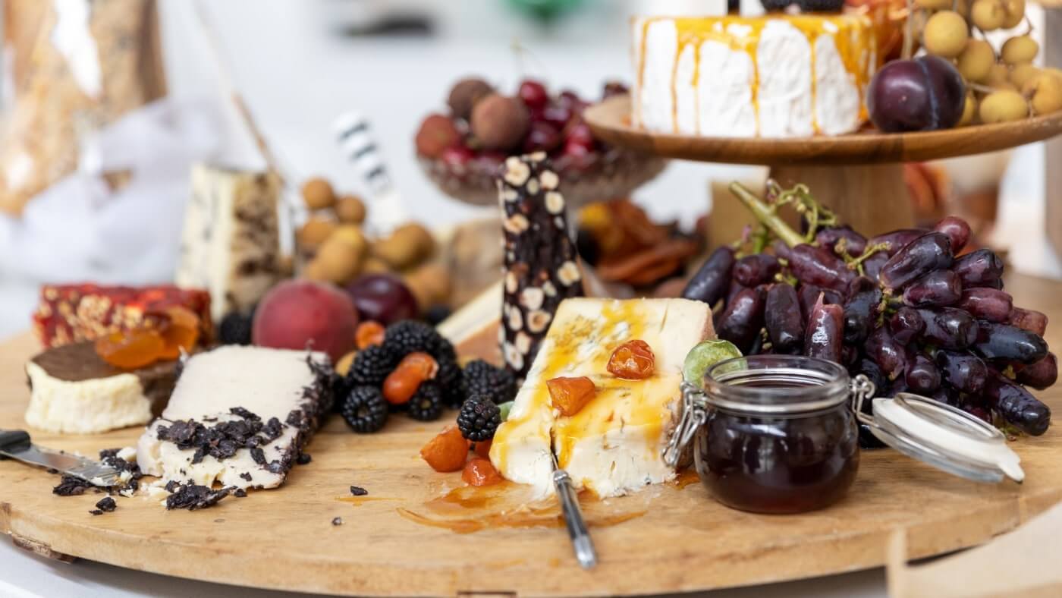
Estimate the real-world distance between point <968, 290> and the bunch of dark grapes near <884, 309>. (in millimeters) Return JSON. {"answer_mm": 40}
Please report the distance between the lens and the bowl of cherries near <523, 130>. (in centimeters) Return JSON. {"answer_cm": 109.2}
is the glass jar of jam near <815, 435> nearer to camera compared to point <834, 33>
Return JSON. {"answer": true}
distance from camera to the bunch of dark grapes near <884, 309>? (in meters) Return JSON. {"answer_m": 0.822}
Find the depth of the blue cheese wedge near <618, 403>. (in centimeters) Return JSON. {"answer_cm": 79.6}
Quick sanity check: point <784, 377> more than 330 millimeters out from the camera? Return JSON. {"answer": true}
